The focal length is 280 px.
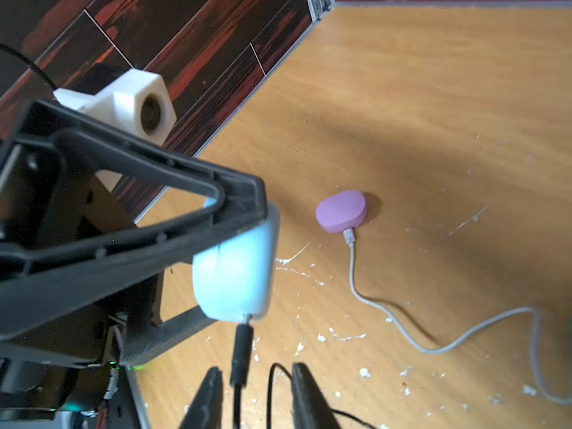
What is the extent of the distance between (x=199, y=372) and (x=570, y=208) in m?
0.408

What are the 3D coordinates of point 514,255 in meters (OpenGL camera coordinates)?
(0.204, -0.035, -0.279)

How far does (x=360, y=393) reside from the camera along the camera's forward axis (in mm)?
264

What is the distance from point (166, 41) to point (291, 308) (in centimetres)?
50.1

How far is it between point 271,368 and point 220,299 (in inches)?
9.39

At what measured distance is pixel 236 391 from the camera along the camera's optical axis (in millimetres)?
86

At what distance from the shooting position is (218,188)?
8.0 centimetres

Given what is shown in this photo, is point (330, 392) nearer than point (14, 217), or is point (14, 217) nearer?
point (14, 217)

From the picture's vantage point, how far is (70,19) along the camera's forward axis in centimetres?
39.8

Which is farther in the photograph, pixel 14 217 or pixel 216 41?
pixel 216 41

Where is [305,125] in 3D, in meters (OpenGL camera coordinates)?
(0.030, 0.138, -0.474)

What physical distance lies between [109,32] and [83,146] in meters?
0.505

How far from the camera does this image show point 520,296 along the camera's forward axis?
0.860ft

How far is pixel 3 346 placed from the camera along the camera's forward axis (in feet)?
0.222

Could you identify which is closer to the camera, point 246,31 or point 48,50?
point 48,50

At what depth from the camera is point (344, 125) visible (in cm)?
44.0

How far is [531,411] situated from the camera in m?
0.225

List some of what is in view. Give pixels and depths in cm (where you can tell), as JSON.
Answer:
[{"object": "pale-blue headset case", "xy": [235, 272], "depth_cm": 8.5}, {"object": "black cable", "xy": [237, 409]}]
